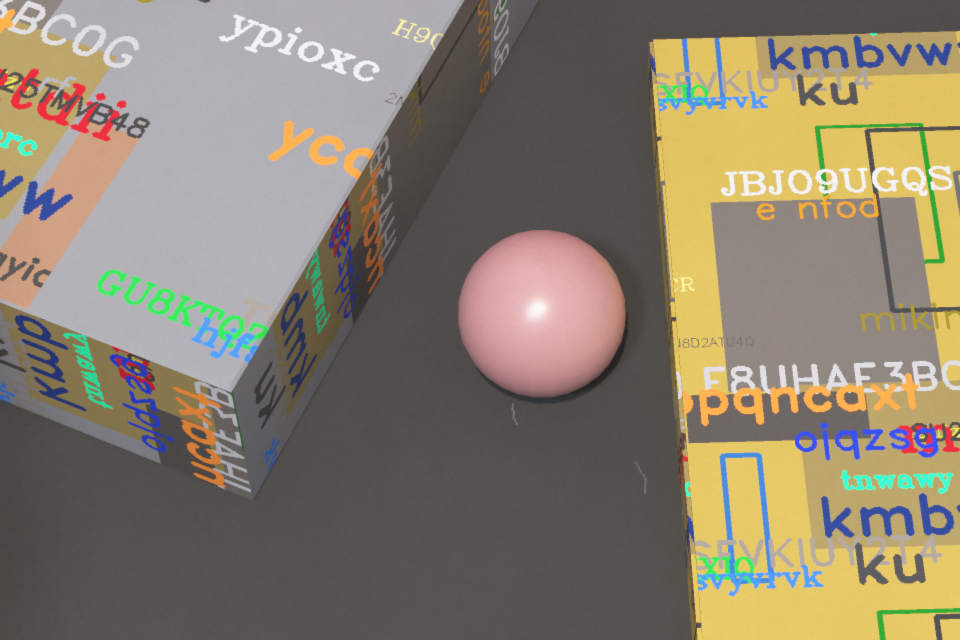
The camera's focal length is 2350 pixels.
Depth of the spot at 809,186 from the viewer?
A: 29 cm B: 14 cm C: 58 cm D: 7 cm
C
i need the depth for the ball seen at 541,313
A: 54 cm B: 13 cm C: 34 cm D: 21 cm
A
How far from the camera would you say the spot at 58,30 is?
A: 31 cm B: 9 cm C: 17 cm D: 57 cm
D
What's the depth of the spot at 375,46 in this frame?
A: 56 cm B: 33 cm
A
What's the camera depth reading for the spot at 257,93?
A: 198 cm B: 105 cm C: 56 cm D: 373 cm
C
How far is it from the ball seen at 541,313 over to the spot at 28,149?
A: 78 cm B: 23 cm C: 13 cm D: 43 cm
C
